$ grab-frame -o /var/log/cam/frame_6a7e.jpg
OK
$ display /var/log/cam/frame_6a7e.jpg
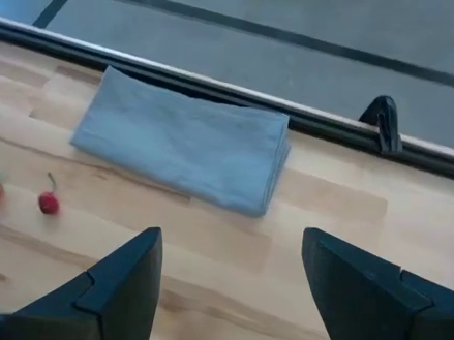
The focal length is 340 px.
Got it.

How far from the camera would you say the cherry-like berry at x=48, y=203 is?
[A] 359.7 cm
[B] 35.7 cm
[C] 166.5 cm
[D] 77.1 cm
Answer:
[B]
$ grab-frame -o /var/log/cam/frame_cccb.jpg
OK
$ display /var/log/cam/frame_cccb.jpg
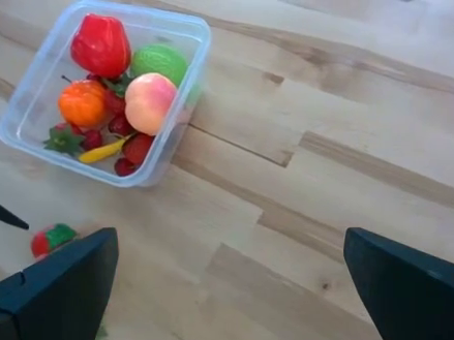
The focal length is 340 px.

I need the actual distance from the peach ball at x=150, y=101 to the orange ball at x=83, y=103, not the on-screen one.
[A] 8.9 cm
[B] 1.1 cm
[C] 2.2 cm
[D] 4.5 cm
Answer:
[A]
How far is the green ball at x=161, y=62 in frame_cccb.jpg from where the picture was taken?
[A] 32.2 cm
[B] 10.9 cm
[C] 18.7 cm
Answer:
[A]
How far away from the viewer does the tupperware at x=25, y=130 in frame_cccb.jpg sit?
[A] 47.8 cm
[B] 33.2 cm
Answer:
[B]
